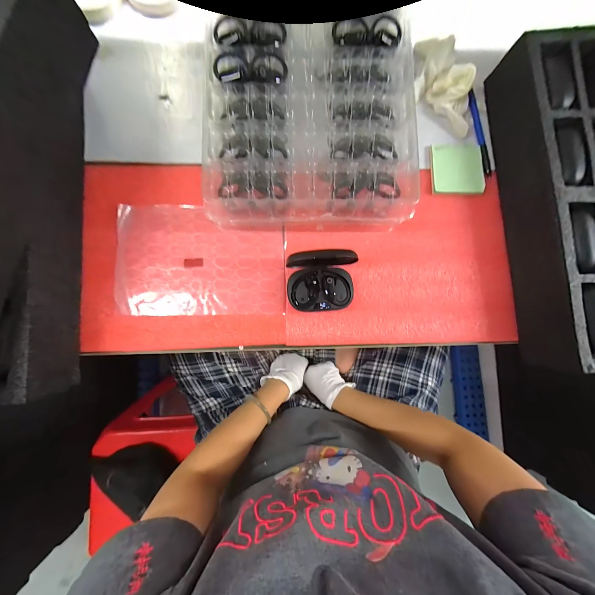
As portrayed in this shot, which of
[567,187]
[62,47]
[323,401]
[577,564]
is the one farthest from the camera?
[323,401]

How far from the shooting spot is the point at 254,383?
507 mm

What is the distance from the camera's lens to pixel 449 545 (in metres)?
0.202

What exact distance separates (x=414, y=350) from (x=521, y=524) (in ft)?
1.060

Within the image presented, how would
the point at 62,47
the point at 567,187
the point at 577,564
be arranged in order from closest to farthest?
1. the point at 577,564
2. the point at 62,47
3. the point at 567,187

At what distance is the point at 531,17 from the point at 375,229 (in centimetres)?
57.3

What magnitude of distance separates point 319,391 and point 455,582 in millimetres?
357

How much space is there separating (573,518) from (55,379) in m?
0.541

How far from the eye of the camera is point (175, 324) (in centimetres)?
35.5

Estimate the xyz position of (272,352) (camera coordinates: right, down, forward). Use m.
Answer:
(-0.053, 0.118, 0.553)

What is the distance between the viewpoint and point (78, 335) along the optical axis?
1.120 feet

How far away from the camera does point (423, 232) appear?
1.267 feet

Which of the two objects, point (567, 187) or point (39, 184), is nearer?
point (39, 184)

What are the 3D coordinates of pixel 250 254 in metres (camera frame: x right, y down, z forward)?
(-0.067, -0.061, 0.364)

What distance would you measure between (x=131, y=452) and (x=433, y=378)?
67.2cm

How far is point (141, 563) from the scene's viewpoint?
20.9 centimetres

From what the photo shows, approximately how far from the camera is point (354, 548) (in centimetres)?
21.8

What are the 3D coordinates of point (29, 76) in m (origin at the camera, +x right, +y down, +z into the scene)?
(-0.254, -0.209, 0.243)

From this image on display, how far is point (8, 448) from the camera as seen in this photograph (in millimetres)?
513

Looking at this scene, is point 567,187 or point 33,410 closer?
point 567,187

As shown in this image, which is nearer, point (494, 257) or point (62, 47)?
point (62, 47)

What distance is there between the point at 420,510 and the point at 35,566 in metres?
0.922

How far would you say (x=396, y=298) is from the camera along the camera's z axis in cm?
37.1
